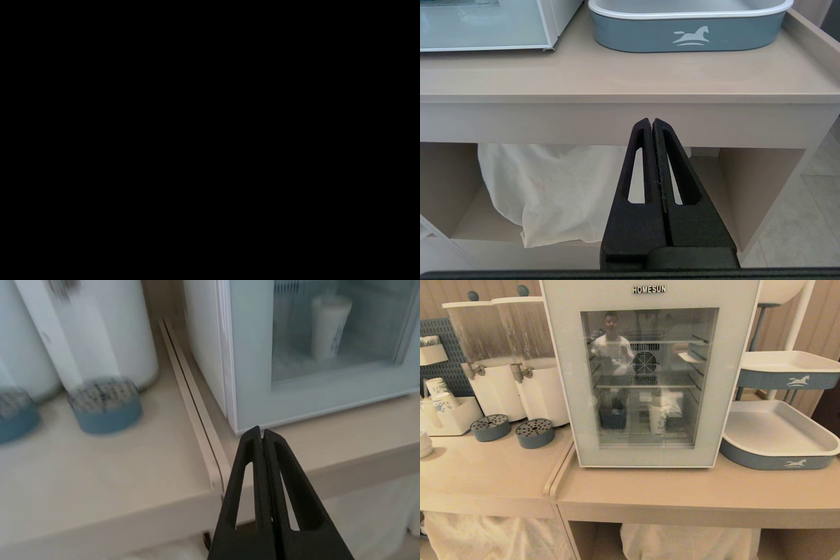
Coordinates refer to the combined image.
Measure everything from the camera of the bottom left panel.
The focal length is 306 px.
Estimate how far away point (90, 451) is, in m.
0.512
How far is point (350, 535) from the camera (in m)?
0.807
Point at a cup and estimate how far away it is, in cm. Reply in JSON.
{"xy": [328, 327], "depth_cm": 56.7}
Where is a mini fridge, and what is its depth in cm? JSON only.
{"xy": [235, 349], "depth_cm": 41.6}
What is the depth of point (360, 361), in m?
0.544
